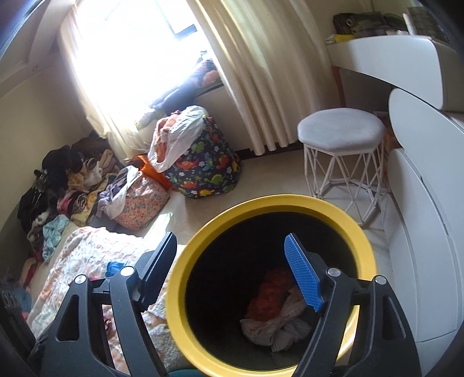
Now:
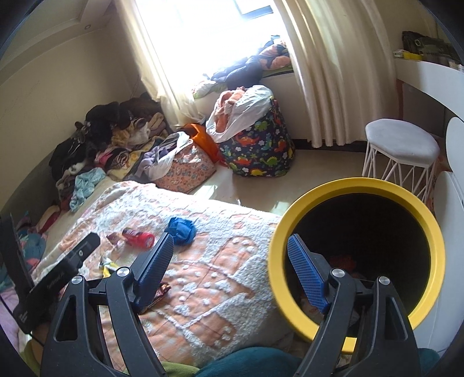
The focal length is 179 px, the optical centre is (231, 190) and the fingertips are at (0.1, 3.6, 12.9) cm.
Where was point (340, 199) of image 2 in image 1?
[250, 222]
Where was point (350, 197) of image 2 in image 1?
[261, 218]
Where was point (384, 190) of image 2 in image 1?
[294, 205]
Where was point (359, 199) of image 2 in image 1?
[272, 218]
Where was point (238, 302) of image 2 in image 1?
[159, 332]
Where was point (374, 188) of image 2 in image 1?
[283, 205]
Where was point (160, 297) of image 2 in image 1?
[107, 331]
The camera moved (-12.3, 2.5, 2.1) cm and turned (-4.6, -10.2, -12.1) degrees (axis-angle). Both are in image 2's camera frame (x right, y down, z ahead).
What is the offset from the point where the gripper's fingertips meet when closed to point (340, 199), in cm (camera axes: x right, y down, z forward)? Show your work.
Match in image 1: (250, 222)
Lens distortion: too large to triangulate
Depth ≈ 25.8 cm
Right of the camera ≈ 18.3 cm
Down from the camera ≈ 1.5 cm
Offset = (right, down, depth) - fingertips = (18.3, 1.5, 25.8) - (0.1, 3.6, 12.9) = (18.2, -2.1, 12.9) cm
Between the fingers? no
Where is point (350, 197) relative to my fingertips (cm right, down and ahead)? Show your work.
Match in image 1: (261, 218)
Lens distortion: too large to triangulate
Depth ≈ 25.2 cm
Right of the camera ≈ 20.2 cm
Down from the camera ≈ 1.3 cm
Offset = (right, down, depth) - fingertips = (20.2, 1.3, 25.2) - (0.1, 3.6, 12.9) = (20.1, -2.3, 12.3) cm
Between the fingers? no
